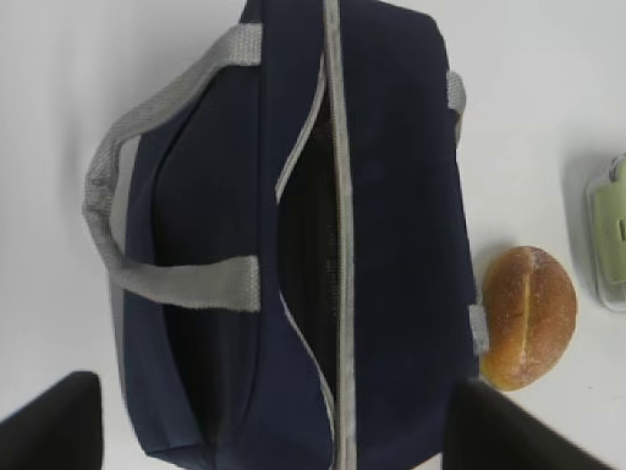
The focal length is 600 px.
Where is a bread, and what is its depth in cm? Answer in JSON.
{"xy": [527, 316], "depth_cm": 44.0}
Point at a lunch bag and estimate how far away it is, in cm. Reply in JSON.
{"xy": [305, 245], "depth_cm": 27.3}
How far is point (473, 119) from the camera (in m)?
0.539
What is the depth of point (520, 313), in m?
0.441
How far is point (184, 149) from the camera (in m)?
0.299
